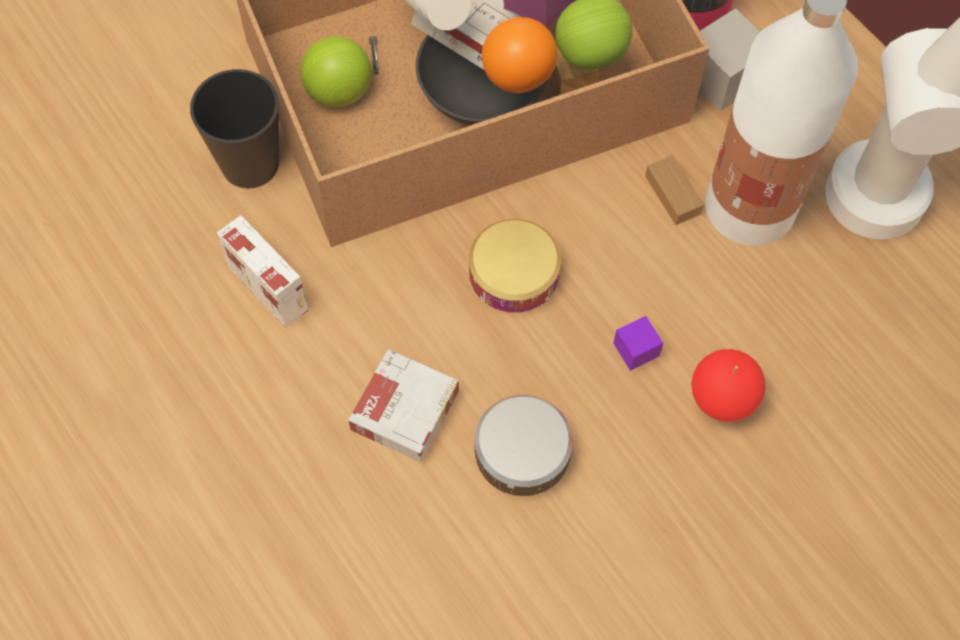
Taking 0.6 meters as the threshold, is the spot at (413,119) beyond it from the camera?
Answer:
Yes
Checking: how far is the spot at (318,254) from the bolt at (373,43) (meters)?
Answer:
0.24 meters
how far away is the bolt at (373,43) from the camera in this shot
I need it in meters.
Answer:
1.38 meters
